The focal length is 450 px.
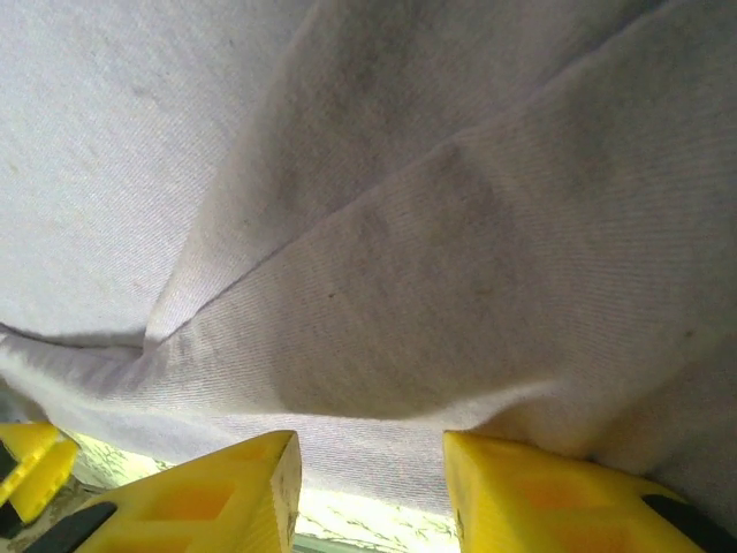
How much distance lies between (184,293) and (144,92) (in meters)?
0.051

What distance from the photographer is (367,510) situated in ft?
0.464

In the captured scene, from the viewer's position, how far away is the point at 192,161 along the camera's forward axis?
9.3cm

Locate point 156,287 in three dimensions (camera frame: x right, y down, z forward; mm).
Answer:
(-64, 3, 133)

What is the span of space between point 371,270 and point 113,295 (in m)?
0.115

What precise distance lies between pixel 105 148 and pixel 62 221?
1.86 inches

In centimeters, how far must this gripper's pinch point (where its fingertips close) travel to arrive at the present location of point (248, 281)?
4.5

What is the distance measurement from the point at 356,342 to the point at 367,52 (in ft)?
0.162

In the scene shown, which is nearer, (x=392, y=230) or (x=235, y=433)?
(x=392, y=230)

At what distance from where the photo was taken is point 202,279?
110 millimetres

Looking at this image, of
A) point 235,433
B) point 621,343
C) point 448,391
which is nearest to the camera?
point 621,343

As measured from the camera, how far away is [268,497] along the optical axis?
6.8 cm

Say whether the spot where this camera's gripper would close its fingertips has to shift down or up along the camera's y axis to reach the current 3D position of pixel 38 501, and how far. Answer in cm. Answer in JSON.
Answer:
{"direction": "down", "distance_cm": 15.2}

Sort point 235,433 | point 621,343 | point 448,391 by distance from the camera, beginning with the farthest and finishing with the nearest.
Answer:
1. point 235,433
2. point 448,391
3. point 621,343

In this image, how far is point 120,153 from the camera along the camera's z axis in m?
0.101

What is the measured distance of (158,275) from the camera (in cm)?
12.8

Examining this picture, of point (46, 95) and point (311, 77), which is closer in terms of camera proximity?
point (311, 77)

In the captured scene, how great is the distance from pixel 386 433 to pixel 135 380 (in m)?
0.104

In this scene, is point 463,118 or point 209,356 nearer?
point 463,118

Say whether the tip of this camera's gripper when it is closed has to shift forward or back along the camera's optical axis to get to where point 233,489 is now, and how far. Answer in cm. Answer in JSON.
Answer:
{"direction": "back", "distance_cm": 2.4}

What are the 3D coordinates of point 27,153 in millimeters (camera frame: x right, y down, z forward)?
(-92, -32, 118)

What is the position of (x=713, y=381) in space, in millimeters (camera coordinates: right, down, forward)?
(44, 14, 57)

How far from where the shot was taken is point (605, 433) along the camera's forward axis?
0.227ft

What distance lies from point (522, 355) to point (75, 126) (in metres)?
0.108

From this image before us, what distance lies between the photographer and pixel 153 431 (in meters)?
0.211

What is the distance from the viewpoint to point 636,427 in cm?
6.6

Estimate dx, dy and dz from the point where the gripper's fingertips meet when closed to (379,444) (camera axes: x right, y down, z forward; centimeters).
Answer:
(0.1, 0.6, 1.9)
